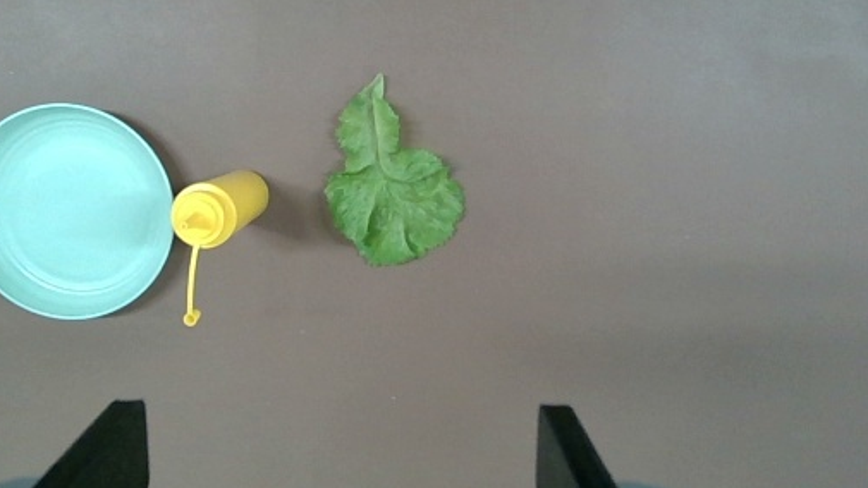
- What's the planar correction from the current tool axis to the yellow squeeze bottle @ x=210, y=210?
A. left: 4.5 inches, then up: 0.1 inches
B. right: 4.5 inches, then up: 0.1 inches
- A
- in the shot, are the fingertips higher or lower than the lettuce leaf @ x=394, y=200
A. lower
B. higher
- A
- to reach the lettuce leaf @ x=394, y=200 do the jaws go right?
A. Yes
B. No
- A
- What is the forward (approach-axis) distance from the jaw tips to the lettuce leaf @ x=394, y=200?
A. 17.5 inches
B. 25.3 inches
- A
